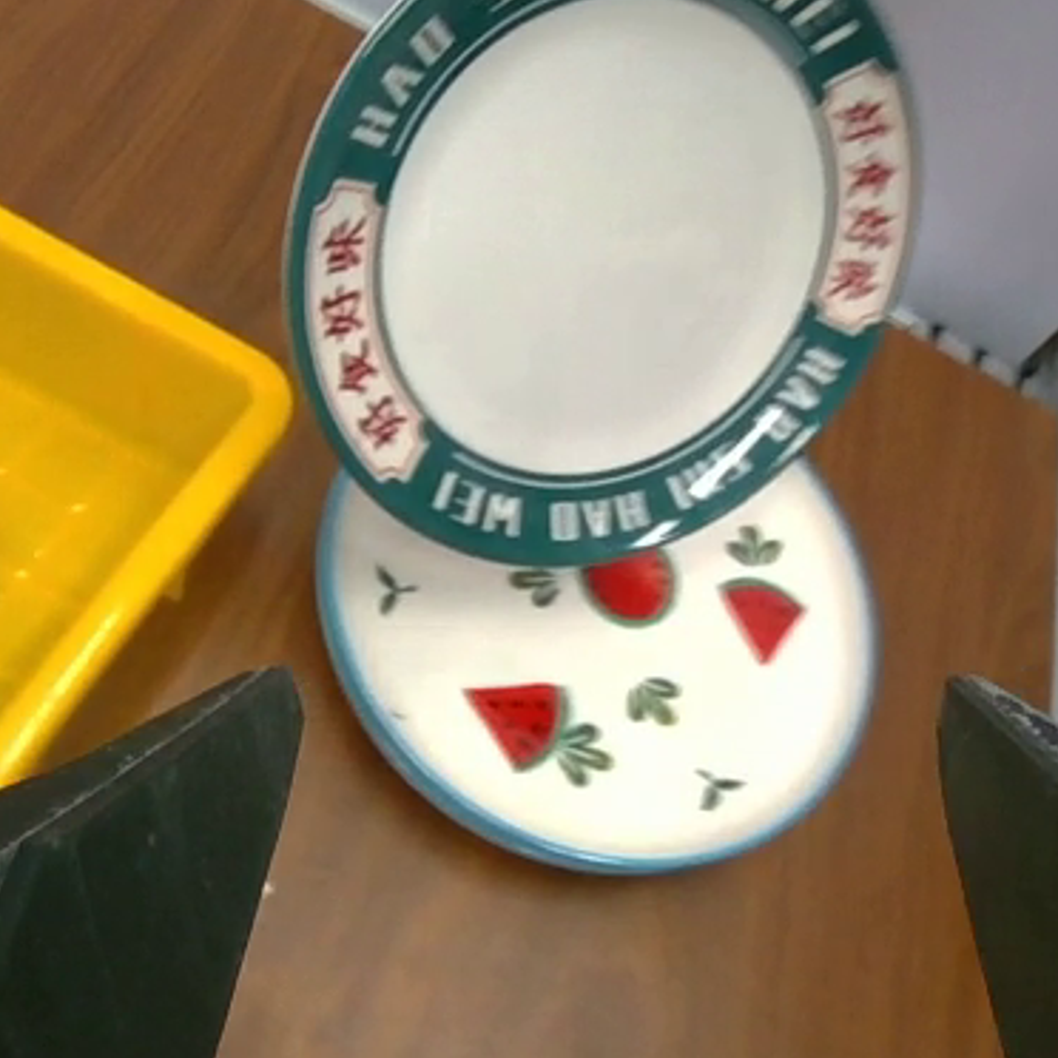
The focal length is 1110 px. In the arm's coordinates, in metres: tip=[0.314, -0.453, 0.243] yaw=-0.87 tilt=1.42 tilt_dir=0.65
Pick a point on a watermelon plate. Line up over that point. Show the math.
Watermelon plate: pixel (598, 712)
Going straight down, the gripper lands at: (352, 990)
Gap right in the picture ≈ 0.067 m
Gap up in the picture ≈ 0.092 m
Picture right, in the arm's axes = (cos(yaw), sin(yaw)) = (cos(-0.87), sin(-0.87)) = (0.645, -0.764)
Picture up, in the arm's axes = (-sin(yaw), cos(yaw)) = (0.764, 0.645)
Move = gap right × picture right + gap up × picture up = 0.067 × (0.645, -0.764) + 0.092 × (0.764, 0.645) = (0.114, 0.008) m
Goal = tip + move = (0.314, -0.453) + (0.114, 0.008) = (0.428, -0.445) m
Distance to move = √(0.114² + 0.008²) = 0.114 m
Lined up before moving (within 0.02 m)? 0.114 ≥ 0.02, so no
